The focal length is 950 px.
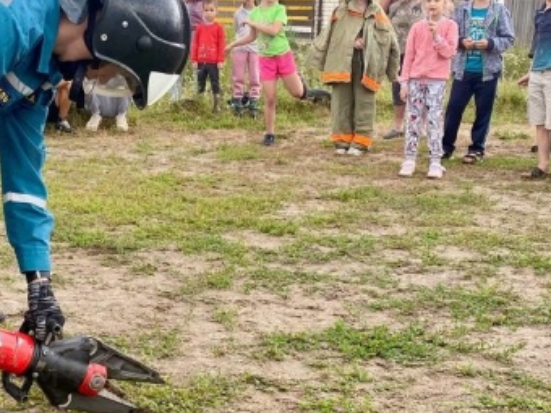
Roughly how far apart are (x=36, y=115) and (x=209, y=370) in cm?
128

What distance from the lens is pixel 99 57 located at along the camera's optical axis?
8.61 ft

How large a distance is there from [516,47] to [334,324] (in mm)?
19663

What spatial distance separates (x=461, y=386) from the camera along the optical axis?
373 centimetres

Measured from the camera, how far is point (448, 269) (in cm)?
552

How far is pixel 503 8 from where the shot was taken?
30.3 feet

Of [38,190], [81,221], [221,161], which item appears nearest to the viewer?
[38,190]

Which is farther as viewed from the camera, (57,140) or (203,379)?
(57,140)

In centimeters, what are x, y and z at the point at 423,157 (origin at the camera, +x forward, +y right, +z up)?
(978, 146, 47)

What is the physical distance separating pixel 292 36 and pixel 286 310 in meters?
21.7

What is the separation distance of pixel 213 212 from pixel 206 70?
6.15 meters

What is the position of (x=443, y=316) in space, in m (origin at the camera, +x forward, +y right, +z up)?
(4.63, 0.79, -0.53)

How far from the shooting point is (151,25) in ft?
8.68

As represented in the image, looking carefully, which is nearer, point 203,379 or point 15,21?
point 15,21

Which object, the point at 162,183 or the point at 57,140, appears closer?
the point at 162,183

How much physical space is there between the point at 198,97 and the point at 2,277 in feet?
25.9

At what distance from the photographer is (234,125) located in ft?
38.9

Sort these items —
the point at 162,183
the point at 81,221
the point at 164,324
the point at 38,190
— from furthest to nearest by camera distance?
the point at 162,183 → the point at 81,221 → the point at 164,324 → the point at 38,190

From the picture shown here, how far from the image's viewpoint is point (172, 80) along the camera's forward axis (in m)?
2.71

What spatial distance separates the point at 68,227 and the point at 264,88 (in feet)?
16.5

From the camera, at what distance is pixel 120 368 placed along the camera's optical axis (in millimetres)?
3316

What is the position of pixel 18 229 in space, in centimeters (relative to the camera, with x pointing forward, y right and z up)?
(318, -87, -8)

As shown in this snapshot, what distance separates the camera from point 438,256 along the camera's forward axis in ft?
19.0
